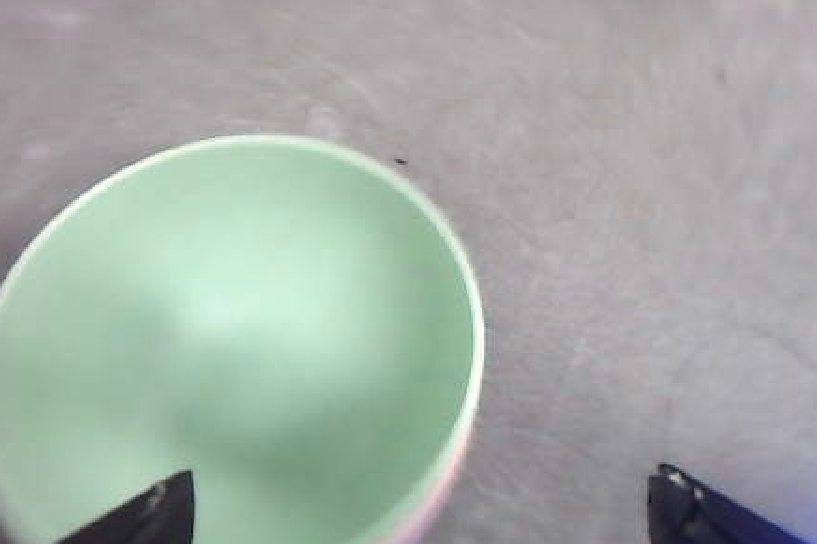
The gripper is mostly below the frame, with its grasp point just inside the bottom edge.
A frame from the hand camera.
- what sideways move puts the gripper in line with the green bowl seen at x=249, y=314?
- left: 7.3 cm
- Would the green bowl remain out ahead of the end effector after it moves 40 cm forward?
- nope
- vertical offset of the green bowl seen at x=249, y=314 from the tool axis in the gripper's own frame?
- down: 4.8 cm
